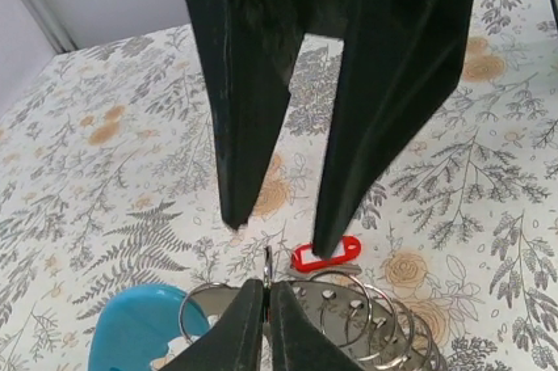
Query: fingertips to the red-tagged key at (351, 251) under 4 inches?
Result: No.
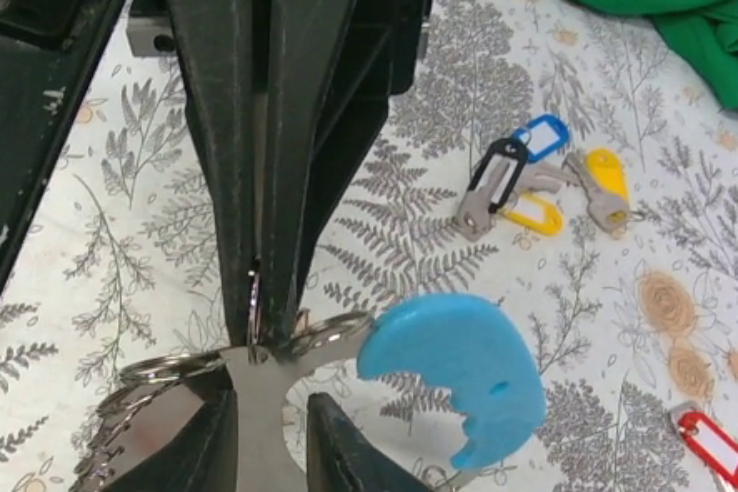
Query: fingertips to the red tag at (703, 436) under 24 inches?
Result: Yes.
